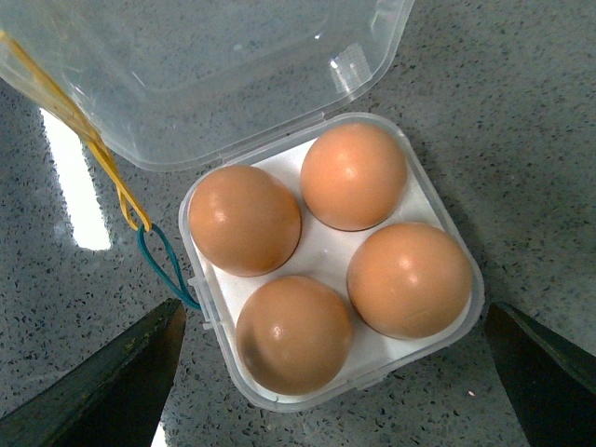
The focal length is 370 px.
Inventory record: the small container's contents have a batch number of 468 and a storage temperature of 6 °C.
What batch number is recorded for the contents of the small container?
Batch number 468
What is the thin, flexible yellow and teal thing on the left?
A cord or string
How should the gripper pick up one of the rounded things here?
Grip it gently around its sides and lift slowly, since it could crack.
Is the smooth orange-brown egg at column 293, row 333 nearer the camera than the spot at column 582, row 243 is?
yes
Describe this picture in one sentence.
Four brown eggs sit in a small clear container on a dark speckled surface, with a larger clear plastic container and a yellow and teal cord nearby.
